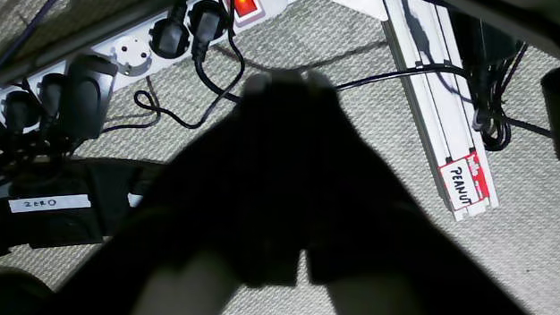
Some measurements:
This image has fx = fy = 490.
Where in the image can you see a white power strip?
Answer: (148,52)
From the aluminium leg at (442,88), how far is pixel (518,101)? [centimetres] No need to be exact. Spell it out.
Answer: fourteen centimetres
Roughly how far is pixel (362,123) from pixel (300,305) in the actual scene? [centimetres] No need to be exact. Spell it out.
Answer: thirty-three centimetres
